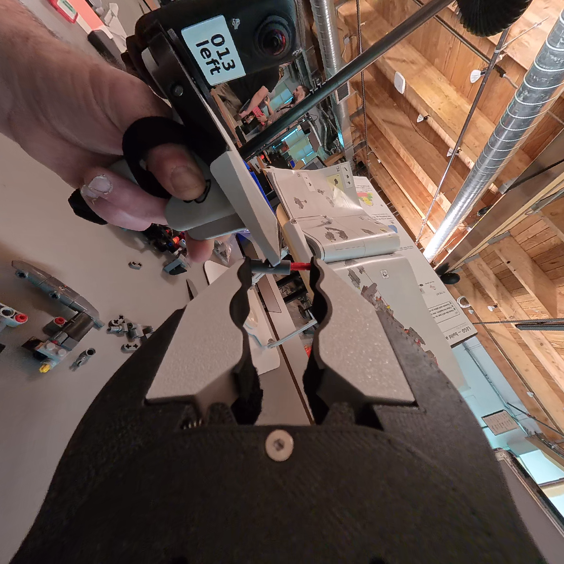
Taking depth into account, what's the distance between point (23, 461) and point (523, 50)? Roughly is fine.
Roughly 347 centimeters
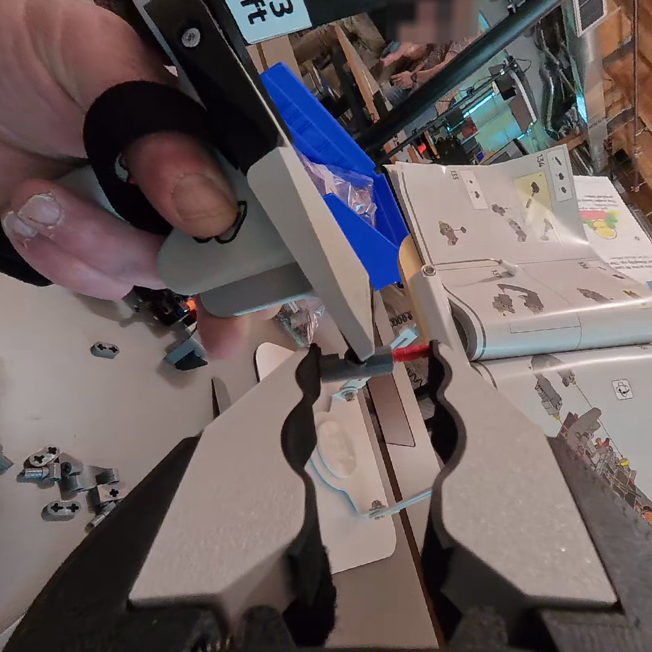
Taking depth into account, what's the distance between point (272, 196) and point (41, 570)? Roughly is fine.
Roughly 21 centimeters
